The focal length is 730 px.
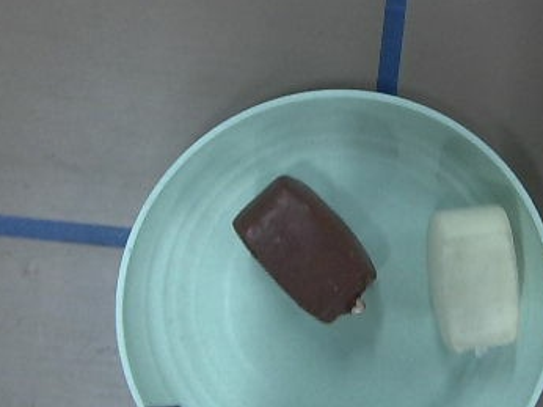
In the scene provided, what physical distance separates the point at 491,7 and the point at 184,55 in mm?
147

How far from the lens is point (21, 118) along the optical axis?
0.35m

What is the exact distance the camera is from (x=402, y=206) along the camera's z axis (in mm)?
343

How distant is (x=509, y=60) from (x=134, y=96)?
178mm

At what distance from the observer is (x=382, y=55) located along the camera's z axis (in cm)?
33.6

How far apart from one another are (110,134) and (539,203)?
207 mm

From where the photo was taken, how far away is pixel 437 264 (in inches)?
12.17

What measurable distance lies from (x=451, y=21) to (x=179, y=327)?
19.4 cm

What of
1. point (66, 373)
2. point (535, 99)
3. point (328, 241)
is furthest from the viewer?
point (66, 373)

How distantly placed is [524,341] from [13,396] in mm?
246

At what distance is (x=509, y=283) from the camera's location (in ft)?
0.99

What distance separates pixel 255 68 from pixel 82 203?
104 millimetres

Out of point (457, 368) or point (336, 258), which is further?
point (457, 368)

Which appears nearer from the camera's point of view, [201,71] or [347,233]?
[347,233]

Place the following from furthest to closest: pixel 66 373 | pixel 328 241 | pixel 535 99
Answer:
1. pixel 66 373
2. pixel 535 99
3. pixel 328 241

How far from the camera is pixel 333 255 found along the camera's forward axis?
306mm

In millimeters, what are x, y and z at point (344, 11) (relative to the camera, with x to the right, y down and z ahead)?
(34, -90, 334)

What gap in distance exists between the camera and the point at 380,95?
12.28 inches

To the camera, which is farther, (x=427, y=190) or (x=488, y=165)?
(x=427, y=190)

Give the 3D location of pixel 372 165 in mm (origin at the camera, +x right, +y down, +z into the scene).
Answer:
(48, -18, 340)

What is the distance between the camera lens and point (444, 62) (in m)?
0.33

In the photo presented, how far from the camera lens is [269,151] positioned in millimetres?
338

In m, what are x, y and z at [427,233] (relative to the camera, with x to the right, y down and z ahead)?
(0.075, 0.014, 0.344)
